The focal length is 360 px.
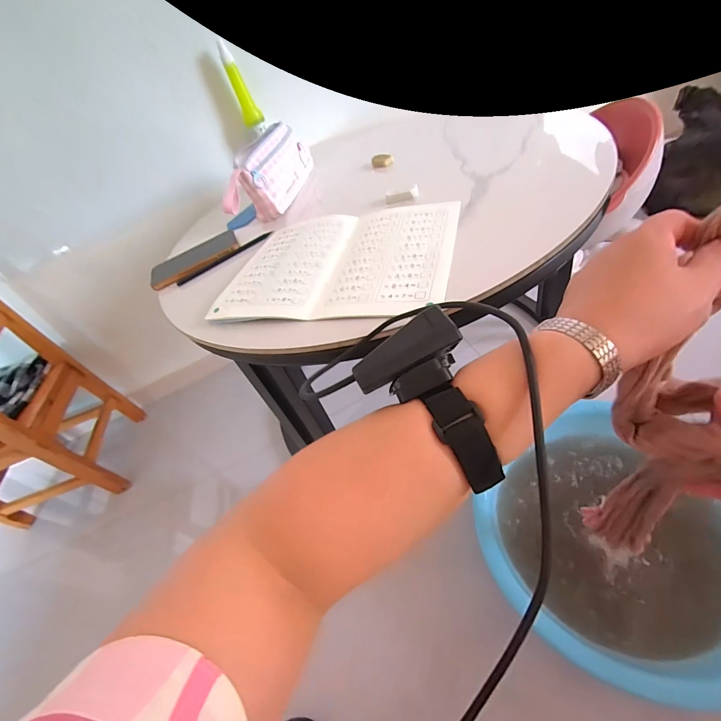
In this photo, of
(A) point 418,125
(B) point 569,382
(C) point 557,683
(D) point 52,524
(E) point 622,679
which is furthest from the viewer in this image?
(D) point 52,524

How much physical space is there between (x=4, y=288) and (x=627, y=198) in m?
1.48

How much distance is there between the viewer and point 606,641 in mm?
436

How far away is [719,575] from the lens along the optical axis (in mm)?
466

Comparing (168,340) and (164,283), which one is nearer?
(164,283)

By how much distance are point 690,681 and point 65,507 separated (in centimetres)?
147.9

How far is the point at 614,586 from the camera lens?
1.523 ft

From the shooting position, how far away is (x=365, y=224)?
1.561 ft

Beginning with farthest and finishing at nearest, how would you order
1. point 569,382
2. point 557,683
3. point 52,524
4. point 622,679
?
point 52,524 → point 557,683 → point 622,679 → point 569,382

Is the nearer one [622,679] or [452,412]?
[452,412]

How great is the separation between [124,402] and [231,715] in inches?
45.29

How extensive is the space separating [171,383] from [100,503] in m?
0.47

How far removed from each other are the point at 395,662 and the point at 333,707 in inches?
4.35

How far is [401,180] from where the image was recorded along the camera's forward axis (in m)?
0.56

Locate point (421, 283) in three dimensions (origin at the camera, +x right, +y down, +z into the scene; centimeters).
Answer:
(6.2, -7.9, 36.3)

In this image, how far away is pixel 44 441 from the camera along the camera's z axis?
0.81 m

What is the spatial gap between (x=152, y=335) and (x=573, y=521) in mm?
1185

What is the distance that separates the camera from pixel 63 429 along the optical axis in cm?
111.7

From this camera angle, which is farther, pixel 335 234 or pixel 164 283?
pixel 164 283

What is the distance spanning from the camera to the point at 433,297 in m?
0.34

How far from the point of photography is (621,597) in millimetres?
460

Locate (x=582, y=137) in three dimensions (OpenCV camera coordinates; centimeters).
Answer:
(31.0, -31.1, 49.8)

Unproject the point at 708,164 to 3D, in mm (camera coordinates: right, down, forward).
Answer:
(849, -479, 871)
